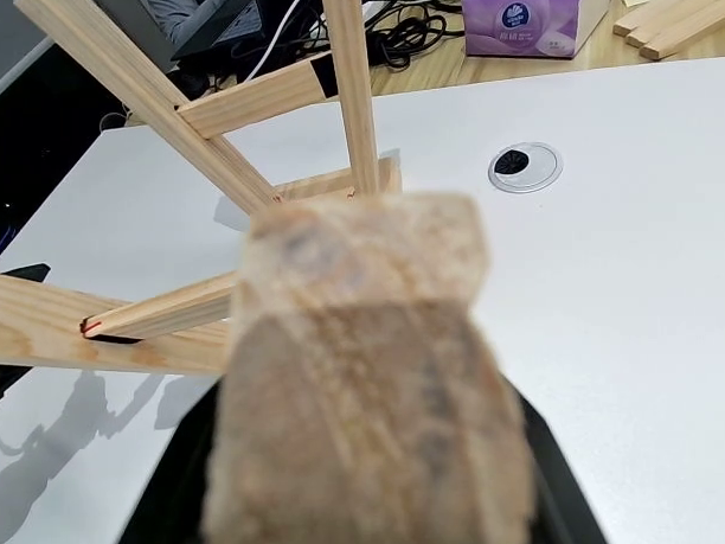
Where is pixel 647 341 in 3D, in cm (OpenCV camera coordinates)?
(17.5, 4.3, 21.8)

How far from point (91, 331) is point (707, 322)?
33.6 centimetres

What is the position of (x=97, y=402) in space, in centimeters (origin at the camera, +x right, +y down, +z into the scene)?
(-25.3, 12.5, 33.9)

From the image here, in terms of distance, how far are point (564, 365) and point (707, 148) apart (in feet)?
0.674

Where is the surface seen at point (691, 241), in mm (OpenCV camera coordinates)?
(220, -20, 240)

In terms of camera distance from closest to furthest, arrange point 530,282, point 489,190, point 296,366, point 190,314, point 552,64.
point 296,366
point 190,314
point 530,282
point 489,190
point 552,64

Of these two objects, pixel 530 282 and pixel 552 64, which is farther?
pixel 552 64

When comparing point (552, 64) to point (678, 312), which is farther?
point (552, 64)

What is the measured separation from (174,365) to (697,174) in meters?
0.371

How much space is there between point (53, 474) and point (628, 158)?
0.559 m

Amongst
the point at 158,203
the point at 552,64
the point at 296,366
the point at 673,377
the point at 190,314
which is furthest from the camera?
the point at 158,203

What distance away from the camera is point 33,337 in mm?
151

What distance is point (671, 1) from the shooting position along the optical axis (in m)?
0.368

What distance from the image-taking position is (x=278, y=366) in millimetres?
66

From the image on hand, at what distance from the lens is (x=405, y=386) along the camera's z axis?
0.063 meters

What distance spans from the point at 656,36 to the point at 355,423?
47.6 cm

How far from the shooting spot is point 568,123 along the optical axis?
327 millimetres

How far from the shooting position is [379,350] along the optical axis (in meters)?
0.068

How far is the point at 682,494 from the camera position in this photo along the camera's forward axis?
6.94 inches

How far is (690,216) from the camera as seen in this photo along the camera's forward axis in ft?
0.816

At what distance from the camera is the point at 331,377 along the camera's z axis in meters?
0.064

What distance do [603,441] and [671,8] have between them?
0.432m

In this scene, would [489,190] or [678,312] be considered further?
[489,190]
